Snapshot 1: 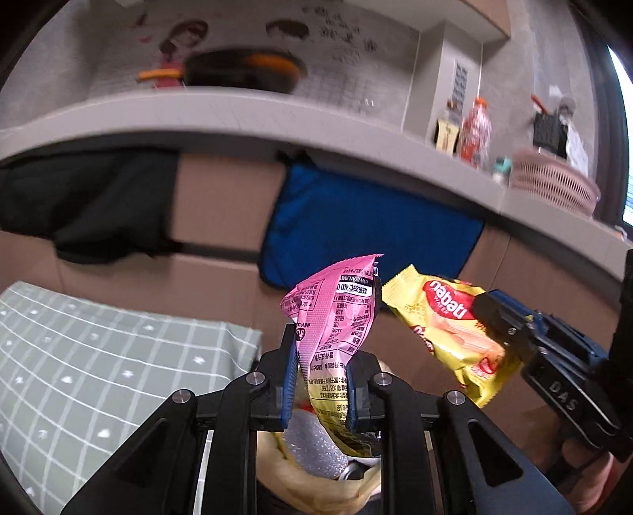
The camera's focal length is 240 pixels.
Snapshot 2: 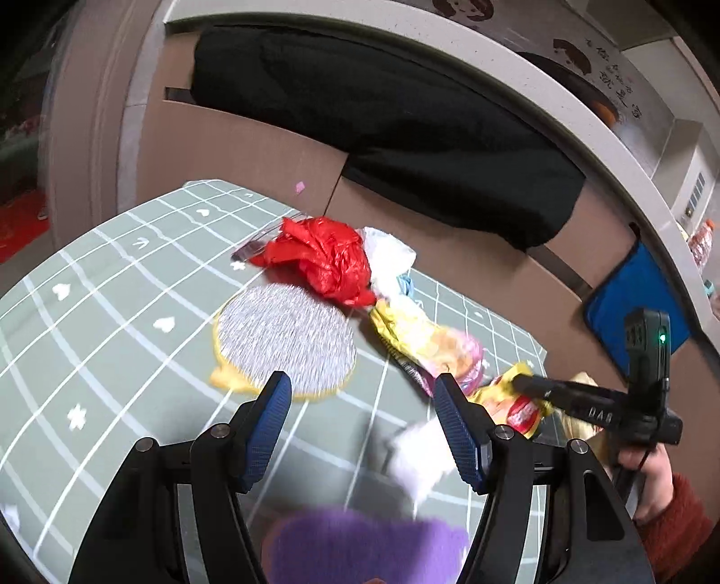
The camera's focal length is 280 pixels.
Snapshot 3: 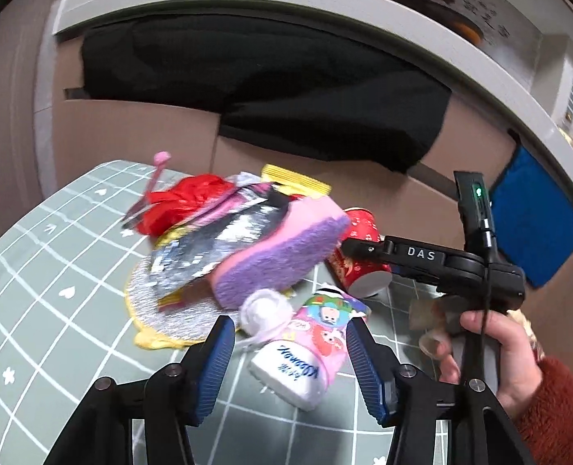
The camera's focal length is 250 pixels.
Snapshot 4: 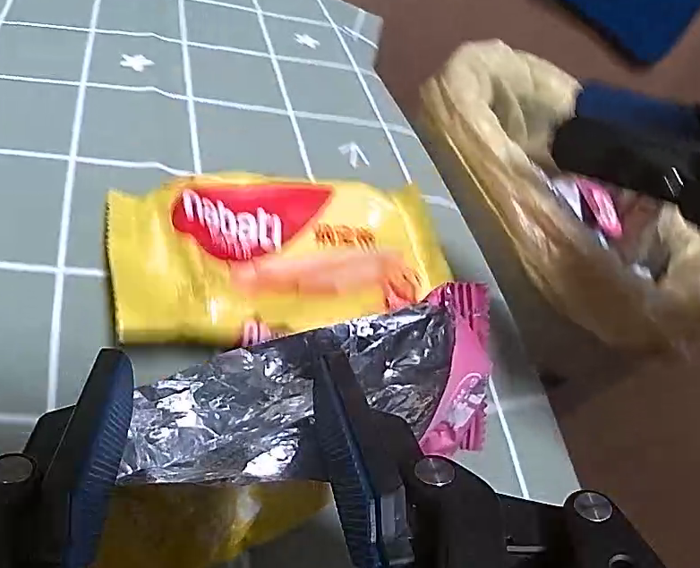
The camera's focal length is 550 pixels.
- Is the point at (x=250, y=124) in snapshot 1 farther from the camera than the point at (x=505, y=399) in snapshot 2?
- Yes
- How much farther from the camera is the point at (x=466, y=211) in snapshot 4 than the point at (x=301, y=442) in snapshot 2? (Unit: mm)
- 115 millimeters
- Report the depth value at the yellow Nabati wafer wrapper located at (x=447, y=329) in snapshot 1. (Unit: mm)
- 136 millimeters
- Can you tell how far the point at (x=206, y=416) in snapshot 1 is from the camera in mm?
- 59 millimeters
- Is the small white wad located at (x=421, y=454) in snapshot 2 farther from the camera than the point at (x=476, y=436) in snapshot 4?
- Yes
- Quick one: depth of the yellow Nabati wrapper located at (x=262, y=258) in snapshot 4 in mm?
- 157 millimeters
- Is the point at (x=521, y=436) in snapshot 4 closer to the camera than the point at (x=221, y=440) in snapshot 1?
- No
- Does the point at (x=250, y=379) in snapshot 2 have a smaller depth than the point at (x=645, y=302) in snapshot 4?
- Yes
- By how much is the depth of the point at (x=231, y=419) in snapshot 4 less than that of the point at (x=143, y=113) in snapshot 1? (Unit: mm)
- 89 millimeters
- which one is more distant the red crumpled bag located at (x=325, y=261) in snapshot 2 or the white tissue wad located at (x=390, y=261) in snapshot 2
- The white tissue wad
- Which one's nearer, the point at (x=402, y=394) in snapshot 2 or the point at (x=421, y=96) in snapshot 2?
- The point at (x=402, y=394) in snapshot 2
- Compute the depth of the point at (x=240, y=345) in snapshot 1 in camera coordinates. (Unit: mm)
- 363 millimeters
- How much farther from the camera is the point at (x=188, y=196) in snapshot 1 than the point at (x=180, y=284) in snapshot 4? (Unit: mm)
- 141 millimeters
